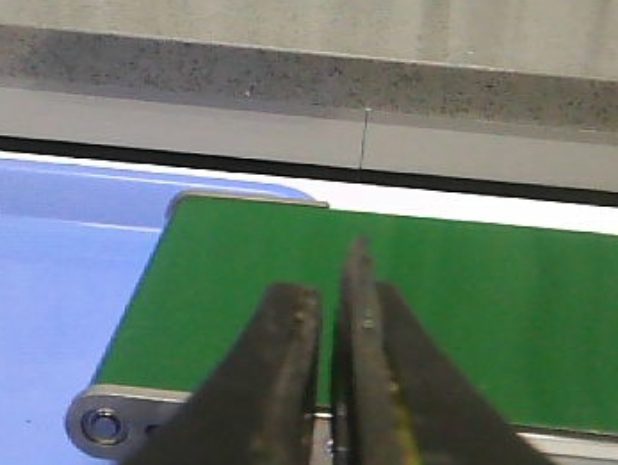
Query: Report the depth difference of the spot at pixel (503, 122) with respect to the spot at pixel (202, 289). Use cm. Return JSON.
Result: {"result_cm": 22.9}
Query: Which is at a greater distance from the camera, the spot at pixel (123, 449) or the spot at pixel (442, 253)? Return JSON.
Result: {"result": "spot at pixel (442, 253)"}
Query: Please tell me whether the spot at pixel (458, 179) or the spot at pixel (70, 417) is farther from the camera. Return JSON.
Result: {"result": "spot at pixel (458, 179)"}
